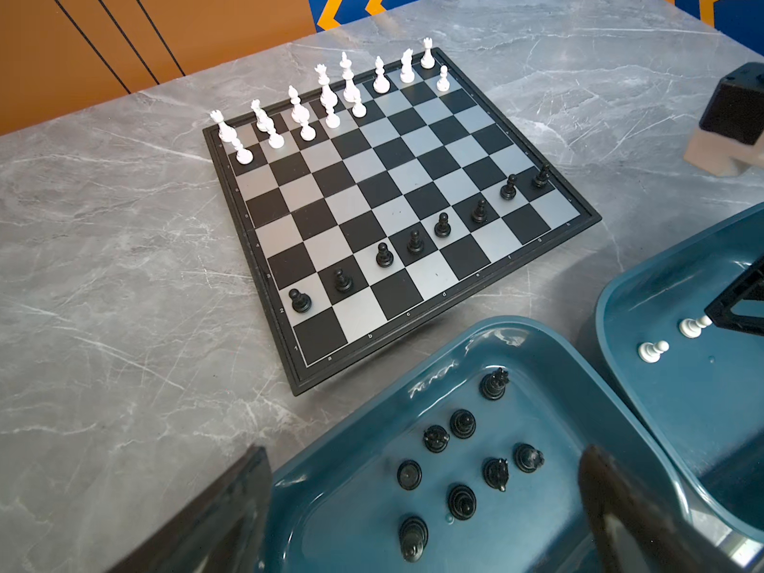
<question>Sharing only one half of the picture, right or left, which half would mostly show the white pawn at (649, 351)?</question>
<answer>right</answer>
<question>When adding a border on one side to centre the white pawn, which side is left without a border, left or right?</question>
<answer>left</answer>
